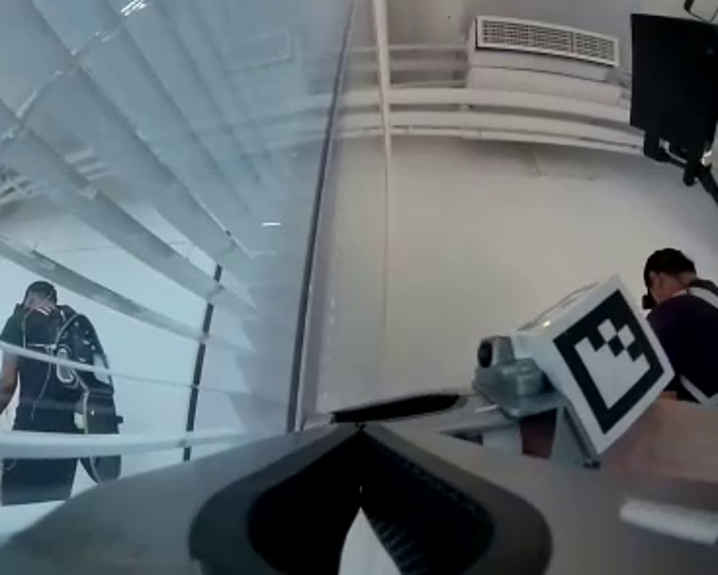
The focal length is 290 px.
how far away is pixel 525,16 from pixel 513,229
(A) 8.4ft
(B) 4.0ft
B
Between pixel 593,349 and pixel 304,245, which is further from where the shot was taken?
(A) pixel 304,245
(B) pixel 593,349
A
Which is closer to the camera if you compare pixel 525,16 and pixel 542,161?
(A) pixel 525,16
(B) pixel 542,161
A
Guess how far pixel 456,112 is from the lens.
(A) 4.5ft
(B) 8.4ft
A
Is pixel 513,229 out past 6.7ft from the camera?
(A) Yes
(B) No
B
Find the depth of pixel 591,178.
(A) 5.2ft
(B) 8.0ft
A
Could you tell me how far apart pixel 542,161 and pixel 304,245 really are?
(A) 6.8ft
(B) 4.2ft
A
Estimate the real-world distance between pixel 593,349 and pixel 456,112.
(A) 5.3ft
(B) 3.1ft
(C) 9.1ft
A
